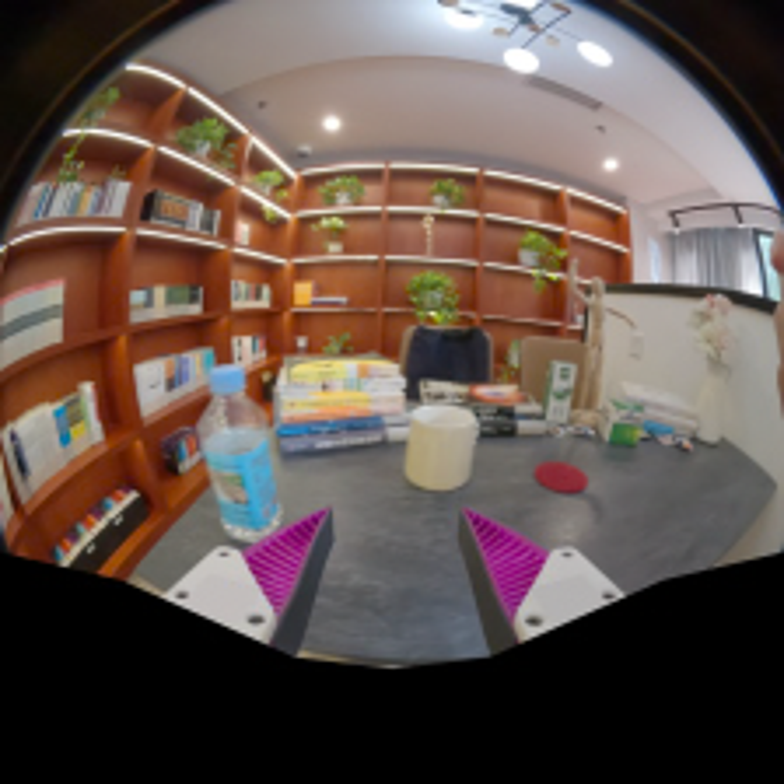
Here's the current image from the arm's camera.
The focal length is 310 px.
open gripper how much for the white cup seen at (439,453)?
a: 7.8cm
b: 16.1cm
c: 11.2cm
a
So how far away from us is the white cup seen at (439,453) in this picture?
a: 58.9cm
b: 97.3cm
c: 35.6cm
c
